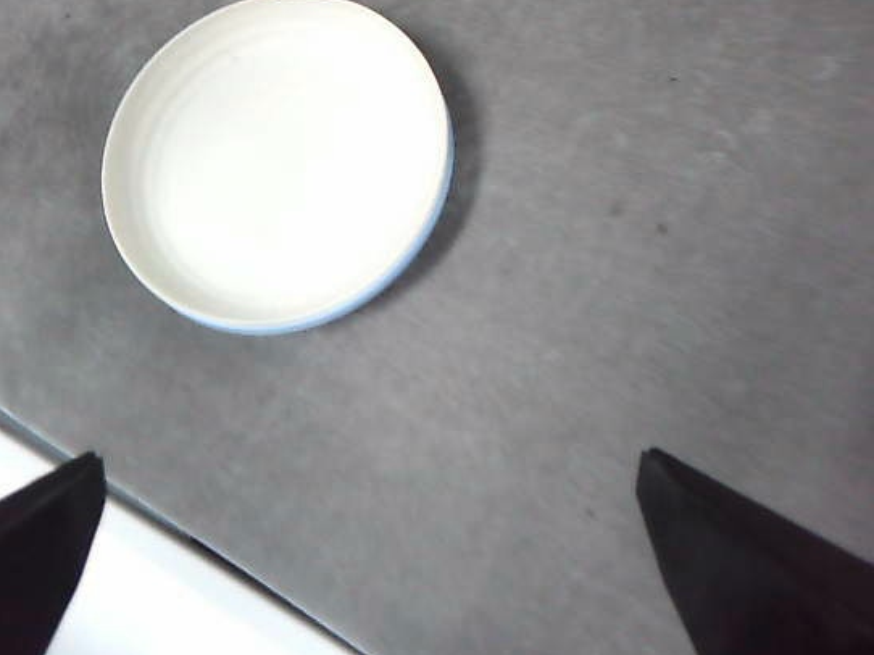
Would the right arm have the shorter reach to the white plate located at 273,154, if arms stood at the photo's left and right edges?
No
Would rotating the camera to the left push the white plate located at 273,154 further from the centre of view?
No
